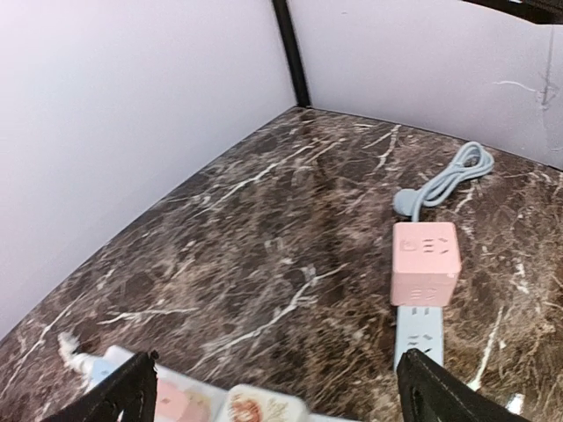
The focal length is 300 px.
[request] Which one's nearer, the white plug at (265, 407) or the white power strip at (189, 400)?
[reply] white plug
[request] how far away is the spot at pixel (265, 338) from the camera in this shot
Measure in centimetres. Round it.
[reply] 31
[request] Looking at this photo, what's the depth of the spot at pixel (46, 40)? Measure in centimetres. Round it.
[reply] 34
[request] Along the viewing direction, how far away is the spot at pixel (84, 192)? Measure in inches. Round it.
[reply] 19
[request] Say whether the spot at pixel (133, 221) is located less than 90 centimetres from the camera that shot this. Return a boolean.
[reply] True
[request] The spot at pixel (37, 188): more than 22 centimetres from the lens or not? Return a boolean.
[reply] True
